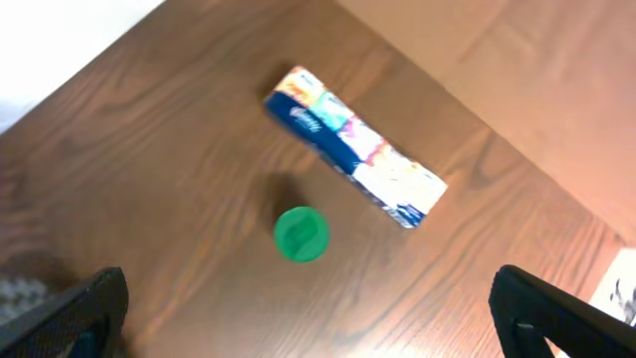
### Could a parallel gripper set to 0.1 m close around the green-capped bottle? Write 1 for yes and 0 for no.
1

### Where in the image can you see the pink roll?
not in this picture

